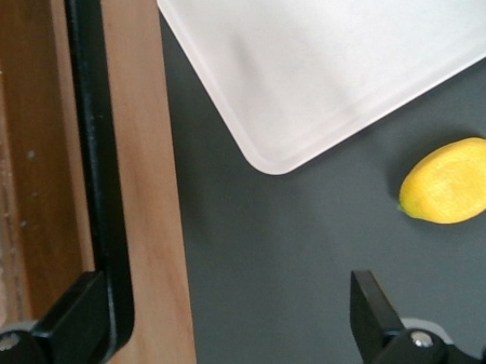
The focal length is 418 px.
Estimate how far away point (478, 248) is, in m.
0.34
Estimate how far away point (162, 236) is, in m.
0.21
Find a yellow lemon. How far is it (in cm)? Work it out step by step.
Pixel: (454, 180)
Edge pixels: (437, 148), (470, 218)
Size in pixels = √((470 − 437)² + (218 − 148)²) = 77 px
Physical size ≈ 5.7 cm
Distance from the camera = focal length × physical size ÷ size in pixels = 418 × 5.7 ÷ 77 = 30.9 cm
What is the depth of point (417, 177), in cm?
31.7
